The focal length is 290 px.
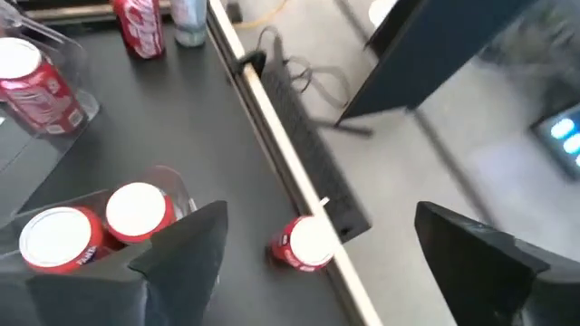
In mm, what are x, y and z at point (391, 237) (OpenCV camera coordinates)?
(462, 355, 1396)

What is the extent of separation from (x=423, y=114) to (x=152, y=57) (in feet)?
5.421

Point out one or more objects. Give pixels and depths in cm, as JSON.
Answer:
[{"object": "pale can", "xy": [188, 18], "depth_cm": 47.8}, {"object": "red can", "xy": [140, 26], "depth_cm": 44.2}, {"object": "raised wooden rail", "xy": [271, 136], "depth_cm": 50.9}]

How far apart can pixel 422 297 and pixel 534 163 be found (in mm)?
1285

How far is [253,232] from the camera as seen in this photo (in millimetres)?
446

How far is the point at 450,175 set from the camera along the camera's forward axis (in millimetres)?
1654

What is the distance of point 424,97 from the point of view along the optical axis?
1556 millimetres

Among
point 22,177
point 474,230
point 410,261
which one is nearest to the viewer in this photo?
point 474,230

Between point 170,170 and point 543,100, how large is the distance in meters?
2.757

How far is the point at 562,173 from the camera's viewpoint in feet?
6.330

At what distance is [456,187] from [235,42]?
5.001 ft

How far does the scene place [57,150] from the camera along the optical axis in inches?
16.09

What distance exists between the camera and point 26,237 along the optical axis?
0.259m

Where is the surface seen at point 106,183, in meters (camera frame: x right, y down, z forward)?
(-0.267, 0.029, 0.413)

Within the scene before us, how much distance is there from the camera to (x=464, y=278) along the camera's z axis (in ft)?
0.262

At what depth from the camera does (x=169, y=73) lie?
0.507 metres

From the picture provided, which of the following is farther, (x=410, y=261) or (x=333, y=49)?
(x=333, y=49)

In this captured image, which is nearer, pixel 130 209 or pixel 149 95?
pixel 130 209
